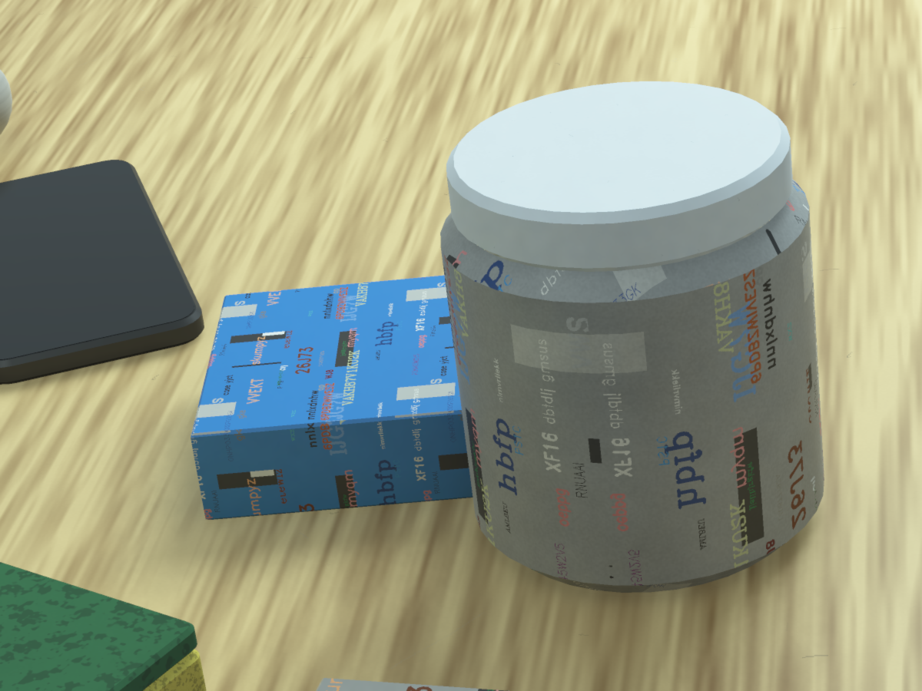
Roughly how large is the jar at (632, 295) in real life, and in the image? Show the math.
Real span ≈ 12.7 cm
Opposite edges: (609, 84), (665, 590)
Apparent span = √((665 − 609)² + (590 − 84)²) = 509 px
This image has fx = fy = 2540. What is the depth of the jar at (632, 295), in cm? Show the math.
Depth = focal length × real span / apparent span = 2540 × 12.7 / 509 = 63.4 cm
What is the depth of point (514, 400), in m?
0.60
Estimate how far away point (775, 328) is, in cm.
59.4
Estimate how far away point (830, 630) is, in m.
0.59
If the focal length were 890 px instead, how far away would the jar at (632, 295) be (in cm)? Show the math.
Depth = focal length × real span / apparent span = 890 × 12.7 / 509 = 22.2 cm
